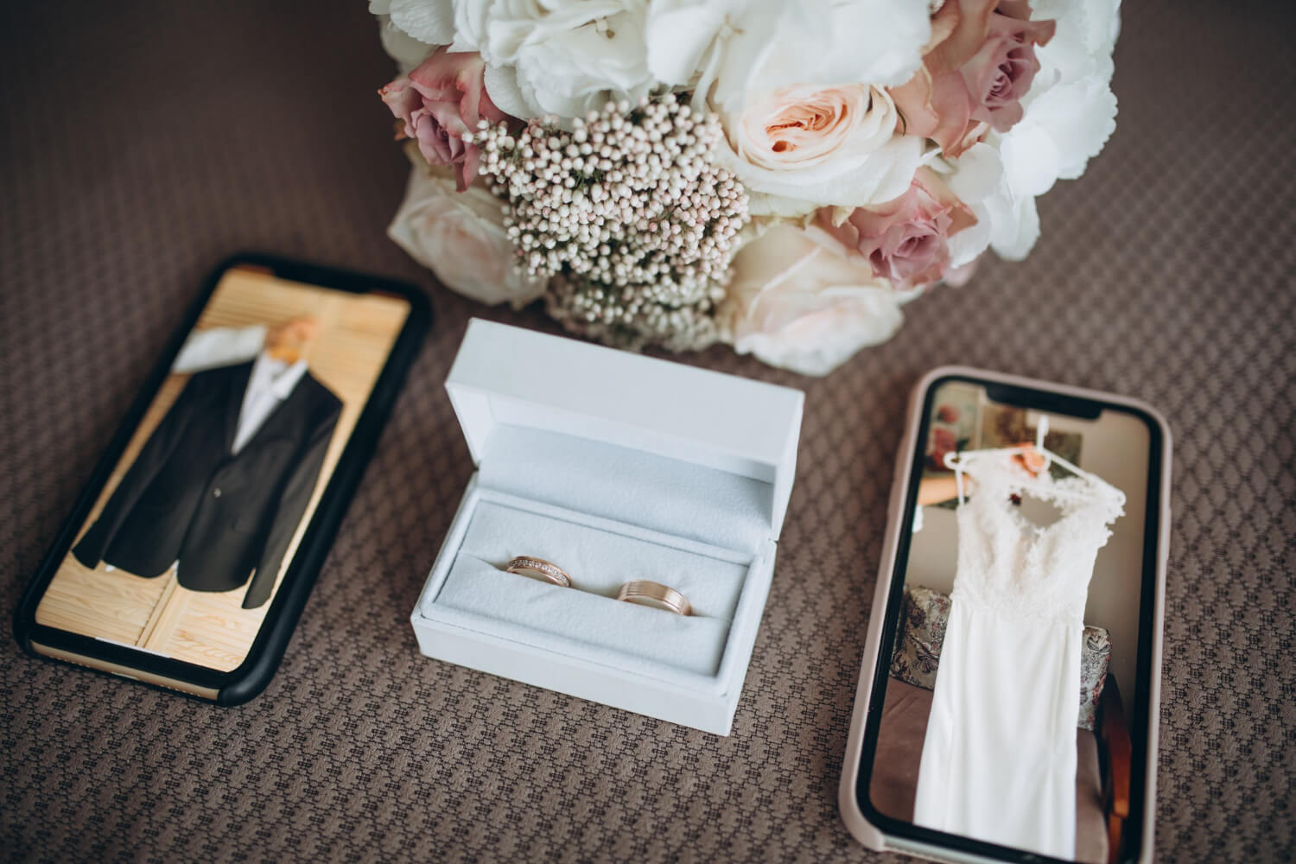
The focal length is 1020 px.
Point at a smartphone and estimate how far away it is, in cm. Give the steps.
Position in the image: (225, 479)
Endpoints: (108, 670), (357, 274)
Apparent size = √((357 - 108)² + (670 - 274)²) = 468 px
True size ≈ 16.1 cm
Depth = focal length · true size / apparent size = 1020 · 16.1 / 468 = 35.1 cm
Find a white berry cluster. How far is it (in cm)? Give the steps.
Position in the image: (622, 218)
Endpoints: (479, 124), (718, 301)
Apparent size = √((718 - 479)² + (301 - 124)²) = 297 px
True size ≈ 8.5 cm
Depth = focal length · true size / apparent size = 1020 · 8.5 / 297 = 29.2 cm
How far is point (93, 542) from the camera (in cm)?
34.2
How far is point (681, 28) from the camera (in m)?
0.259
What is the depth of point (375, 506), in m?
0.365
